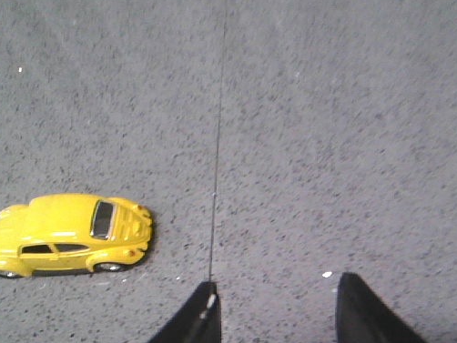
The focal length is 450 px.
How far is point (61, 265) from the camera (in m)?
0.28
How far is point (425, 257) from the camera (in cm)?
27.1
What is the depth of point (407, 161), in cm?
31.1
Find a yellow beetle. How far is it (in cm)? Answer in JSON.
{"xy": [65, 231], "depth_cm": 26.7}
